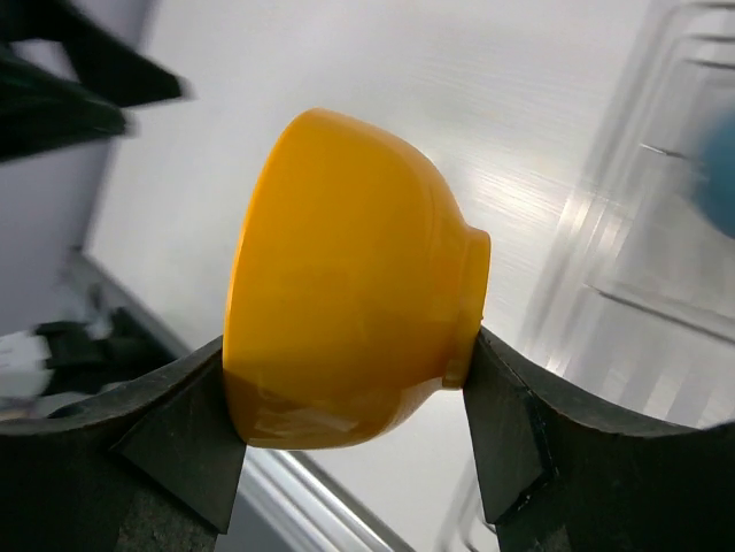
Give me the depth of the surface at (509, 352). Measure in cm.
The surface at (509, 352) sits about 11.3 centimetres away.
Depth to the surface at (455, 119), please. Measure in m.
Approximately 0.423 metres.
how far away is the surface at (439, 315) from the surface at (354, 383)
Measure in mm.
I get 27 millimetres.
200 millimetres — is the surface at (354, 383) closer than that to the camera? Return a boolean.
True
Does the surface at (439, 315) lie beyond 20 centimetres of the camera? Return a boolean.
False
